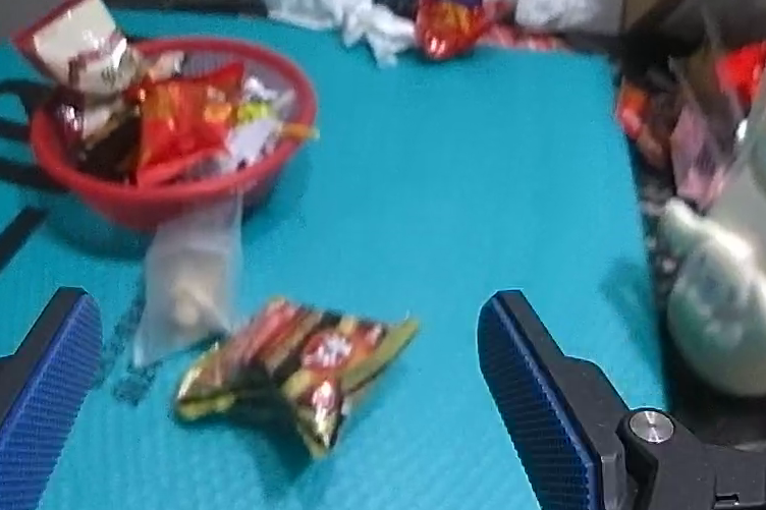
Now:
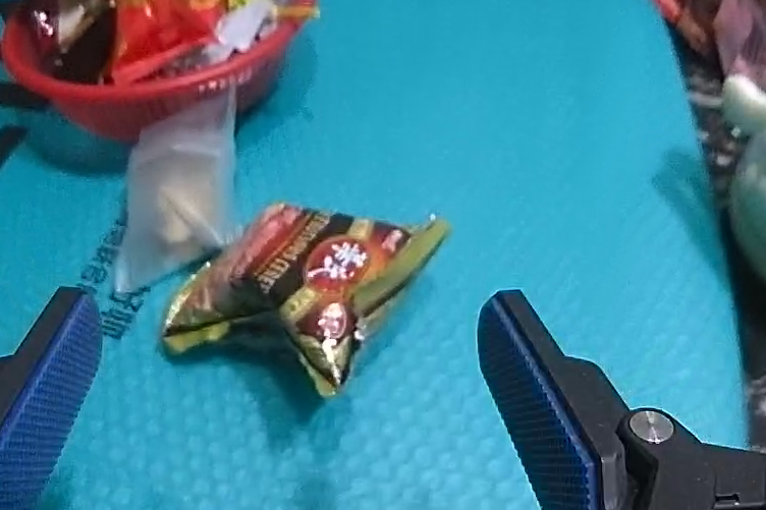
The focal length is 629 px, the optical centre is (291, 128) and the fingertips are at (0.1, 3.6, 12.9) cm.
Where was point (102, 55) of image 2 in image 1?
[122, 153]
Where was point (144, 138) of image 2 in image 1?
[160, 233]
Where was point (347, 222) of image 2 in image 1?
[337, 317]
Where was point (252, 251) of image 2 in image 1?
[258, 339]
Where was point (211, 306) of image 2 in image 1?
[221, 382]
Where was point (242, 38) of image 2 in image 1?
[250, 150]
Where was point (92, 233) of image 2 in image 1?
[111, 311]
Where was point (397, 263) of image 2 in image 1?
[377, 353]
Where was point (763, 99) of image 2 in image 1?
[694, 222]
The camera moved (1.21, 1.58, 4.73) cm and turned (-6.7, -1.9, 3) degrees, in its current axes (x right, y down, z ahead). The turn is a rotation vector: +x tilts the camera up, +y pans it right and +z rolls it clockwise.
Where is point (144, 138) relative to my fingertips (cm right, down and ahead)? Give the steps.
Same point in image 1: (160, 233)
Lens distortion: small
With the camera's turn undone = (160, 233) rotated by (6.7, 1.9, -3) degrees = (187, 164)
Parallax in x = 187 - 144 = 43 px
Pixels from centre = 187 - 291 = -104 px
Depth = (focal length * move right - pixels from centre * move ahead) / parallax = (629 * 1.21 - (-104) * 4.73) / 43 = (761.09 - (-491.92)) / 43 = 1253.01 / 43 = 29.1 cm
Right of the camera ≈ -7.0 cm
Down from the camera ≈ 0.5 cm
Offset = (right, down, depth) - fingertips = (-7.0, 0.5, 29.1) - (0.1, 3.6, 12.9) = (-7.1, -3.1, 16.2) cm
Between the fingers? no
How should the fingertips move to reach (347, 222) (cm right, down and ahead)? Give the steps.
Same point in image 1: (337, 317)
Lens distortion: too large to triangulate
Depth ≈ 21.6 cm
Right of the camera = (x - centre x) * depth / focal length = (347 - 291) * 21.6 / 629 = 1.9 cm
Down from the camera = (y - centre y) * depth / focal length = (222 - 128) * 21.6 / 629 = 3.2 cm
Offset = (right, down, depth) - fingertips = (1.9, 3.2, 21.6) - (0.1, 3.6, 12.9) = (1.8, -0.4, 8.7) cm
Between the fingers? no
